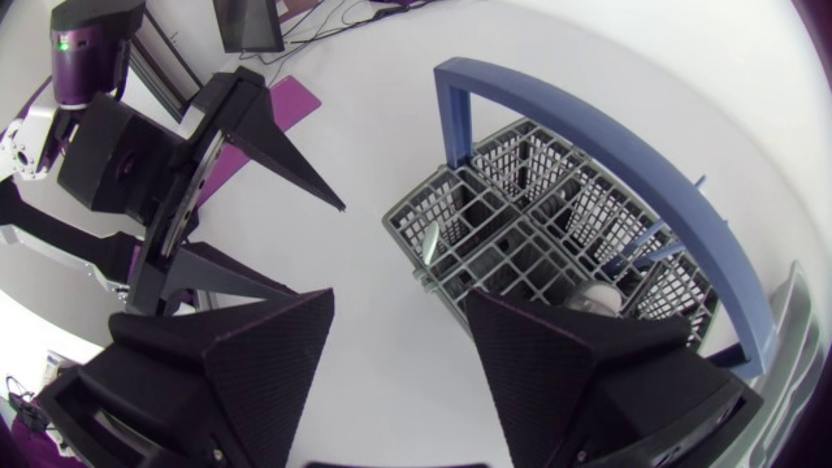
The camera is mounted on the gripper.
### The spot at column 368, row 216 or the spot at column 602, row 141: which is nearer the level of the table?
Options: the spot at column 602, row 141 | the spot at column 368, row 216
the spot at column 368, row 216

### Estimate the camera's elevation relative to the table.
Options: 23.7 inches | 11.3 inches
11.3 inches

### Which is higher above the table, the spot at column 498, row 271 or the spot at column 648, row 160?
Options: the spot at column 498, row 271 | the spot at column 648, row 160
the spot at column 648, row 160

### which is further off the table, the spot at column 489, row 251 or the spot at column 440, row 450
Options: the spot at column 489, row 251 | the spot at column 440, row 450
the spot at column 489, row 251

